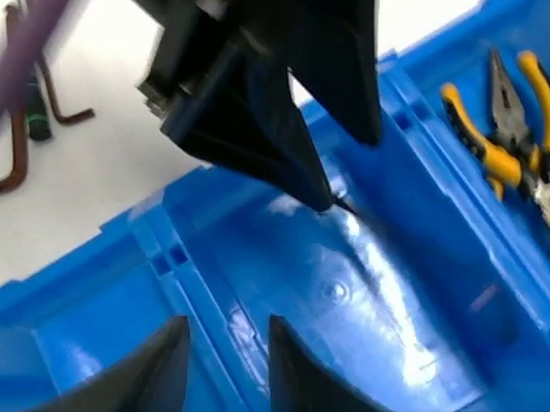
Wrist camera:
**Between the brown hex key at 13,180 and the yellow pliers at 516,163, which sits farther from the robot's fingertips?**
The brown hex key

**From the brown hex key at 13,180 to the blue bin at 445,308: what is the 3D move in camera-relative left/right, up/down and forward/back? A rough figure will do.**
Right 0.33 m, down 0.10 m and back 0.07 m

